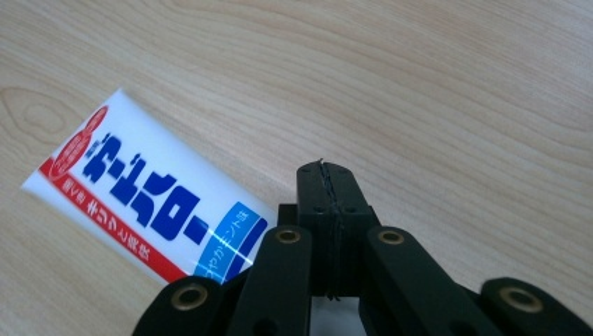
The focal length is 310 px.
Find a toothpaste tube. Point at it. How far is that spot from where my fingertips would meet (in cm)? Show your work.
Where the fingertips would meet: at (320, 185), depth ≈ 11.2 cm
Toothpaste tube: at (125, 178), depth ≈ 12.8 cm
Forward = object depth - fingertip depth = 12.8 - 11.2 = 1.6 cm
Right of the fingertips ≈ -8.1 cm
Down from the fingertips ≈ -0.2 cm
Straight-line distance = sqrt(forward^2 + right^2 + down^2) = sqrt(1.6^2 + (-8.1)^2 + (-0.2)^2) = 8.3 cm
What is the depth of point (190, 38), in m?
0.169
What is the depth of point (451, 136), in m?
0.145
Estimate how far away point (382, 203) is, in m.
0.135
